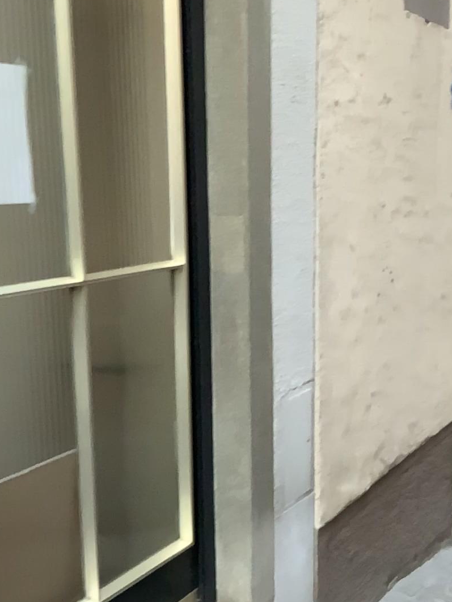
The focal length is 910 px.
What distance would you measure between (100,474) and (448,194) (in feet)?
7.46

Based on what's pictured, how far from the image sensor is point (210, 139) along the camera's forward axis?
8.47ft

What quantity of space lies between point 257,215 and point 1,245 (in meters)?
0.79

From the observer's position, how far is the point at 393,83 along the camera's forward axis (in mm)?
3485

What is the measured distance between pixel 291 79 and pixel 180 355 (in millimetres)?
878

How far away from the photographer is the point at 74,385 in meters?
2.27

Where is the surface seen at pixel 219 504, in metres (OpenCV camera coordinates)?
(-0.02, 0.63, 2.79)

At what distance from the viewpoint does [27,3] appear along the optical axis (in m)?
2.30

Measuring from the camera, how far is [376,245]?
11.1 ft

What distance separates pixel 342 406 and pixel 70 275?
4.34 ft

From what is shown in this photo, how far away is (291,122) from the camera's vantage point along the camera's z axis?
2.76 meters

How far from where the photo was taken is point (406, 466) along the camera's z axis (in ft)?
12.8

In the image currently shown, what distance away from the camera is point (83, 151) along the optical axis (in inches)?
109

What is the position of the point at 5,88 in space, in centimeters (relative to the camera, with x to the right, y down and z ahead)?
(-48, -47, 205)

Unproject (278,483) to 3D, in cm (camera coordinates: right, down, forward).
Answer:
(17, 58, 285)

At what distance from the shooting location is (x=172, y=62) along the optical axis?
105 inches
